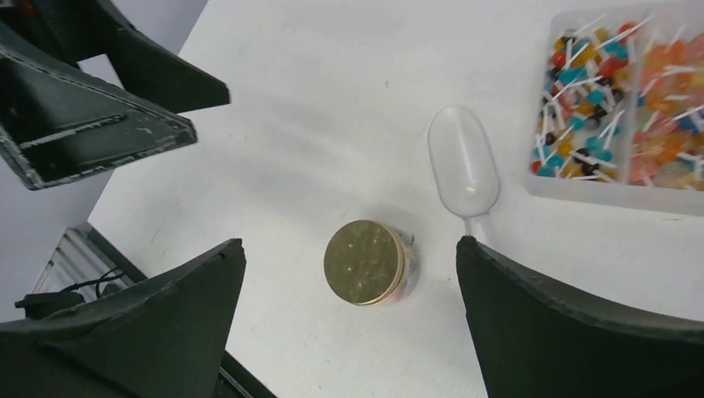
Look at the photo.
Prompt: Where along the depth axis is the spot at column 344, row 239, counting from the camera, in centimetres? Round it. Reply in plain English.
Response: In camera coordinates, the spot at column 344, row 239 has a depth of 36 cm.

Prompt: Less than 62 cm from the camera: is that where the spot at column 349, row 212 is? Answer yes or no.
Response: Yes

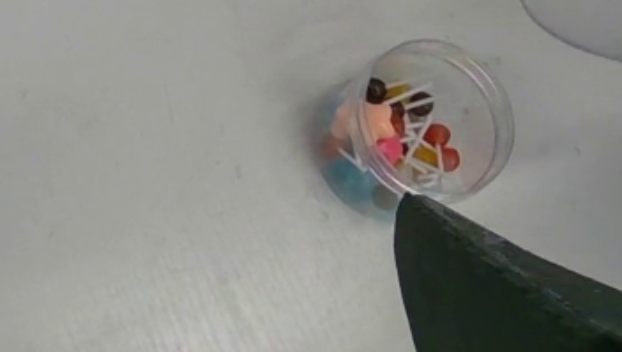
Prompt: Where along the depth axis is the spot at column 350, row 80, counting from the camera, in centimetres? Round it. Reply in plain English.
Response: In camera coordinates, the spot at column 350, row 80 has a depth of 45 cm.

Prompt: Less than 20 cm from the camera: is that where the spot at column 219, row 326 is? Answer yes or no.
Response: No

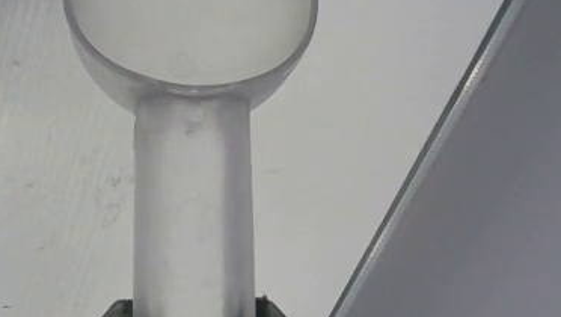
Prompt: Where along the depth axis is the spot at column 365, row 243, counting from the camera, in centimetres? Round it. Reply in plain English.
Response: In camera coordinates, the spot at column 365, row 243 has a depth of 42 cm.

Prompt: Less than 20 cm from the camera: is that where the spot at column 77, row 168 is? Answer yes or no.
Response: No

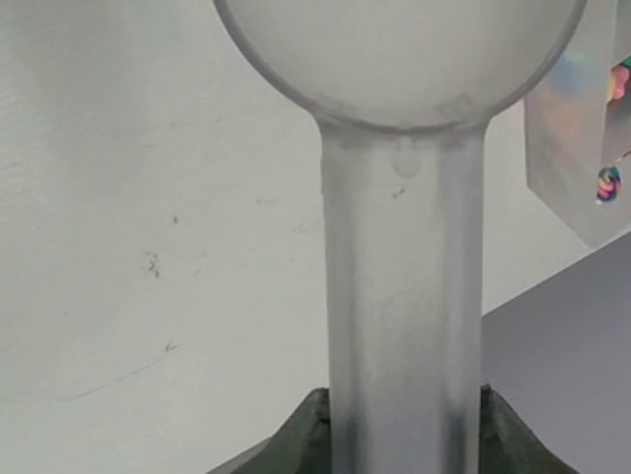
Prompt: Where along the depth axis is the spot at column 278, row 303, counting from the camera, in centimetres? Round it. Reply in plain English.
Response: In camera coordinates, the spot at column 278, row 303 has a depth of 40 cm.

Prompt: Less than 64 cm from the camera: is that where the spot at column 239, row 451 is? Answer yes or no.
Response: Yes

